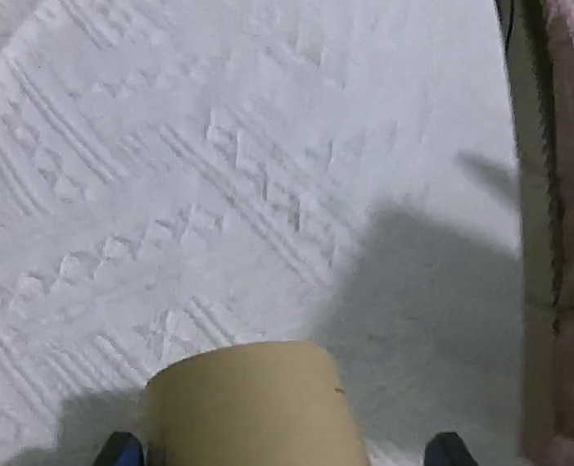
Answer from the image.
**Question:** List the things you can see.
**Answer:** A patterned cloth, a rounded object, two dark gripper tips and something pinkish at the right edge.

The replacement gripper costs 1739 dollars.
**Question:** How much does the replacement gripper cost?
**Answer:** 1739 dollars.

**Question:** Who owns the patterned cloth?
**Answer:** Can't tell from the photo.

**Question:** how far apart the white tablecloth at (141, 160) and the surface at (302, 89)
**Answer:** 83 mm

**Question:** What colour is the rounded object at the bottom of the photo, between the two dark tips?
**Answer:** It is tan.

